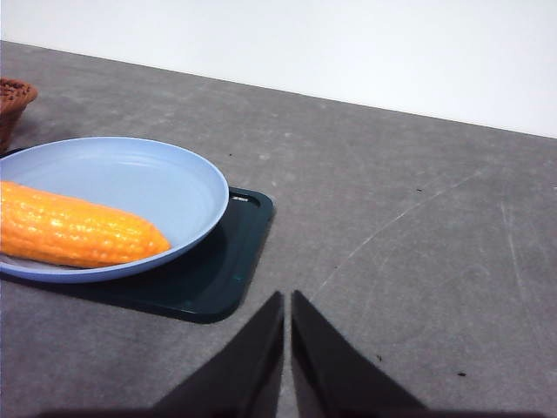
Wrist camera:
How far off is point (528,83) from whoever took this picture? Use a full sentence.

The z-distance from the camera to point (528,83) is 642 mm.

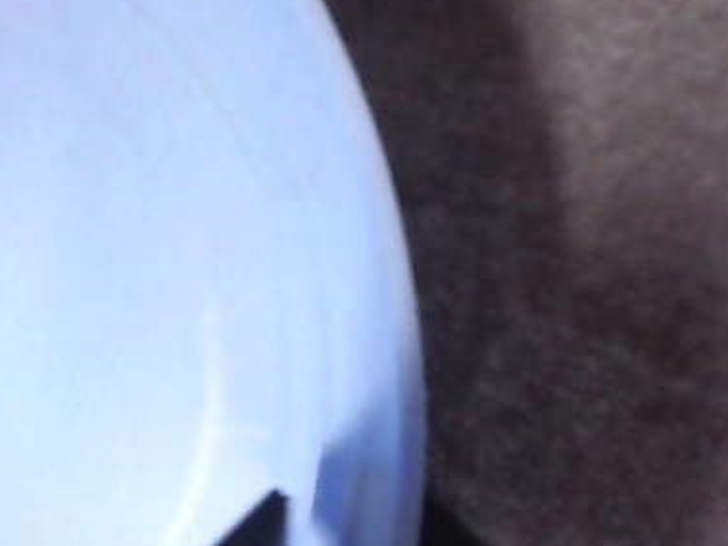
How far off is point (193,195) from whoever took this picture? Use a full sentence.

The z-distance from the camera to point (193,195) is 130 mm.

